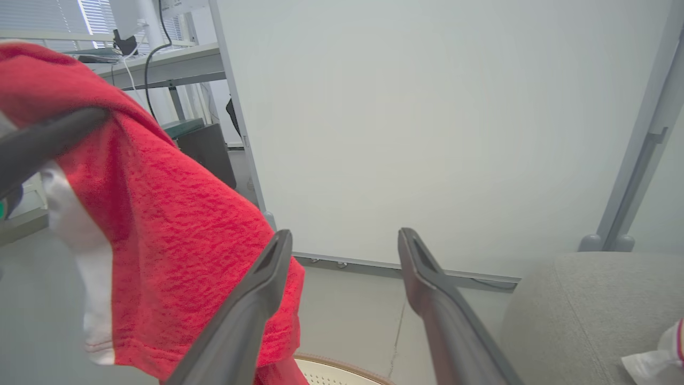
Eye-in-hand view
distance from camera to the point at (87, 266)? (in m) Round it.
0.14 metres.

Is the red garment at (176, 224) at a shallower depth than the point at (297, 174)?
Yes.

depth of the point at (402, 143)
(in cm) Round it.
68 centimetres.

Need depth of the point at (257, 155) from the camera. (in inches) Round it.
33 inches.

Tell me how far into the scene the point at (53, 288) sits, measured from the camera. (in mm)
988 millimetres.

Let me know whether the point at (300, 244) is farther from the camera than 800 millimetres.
Yes.

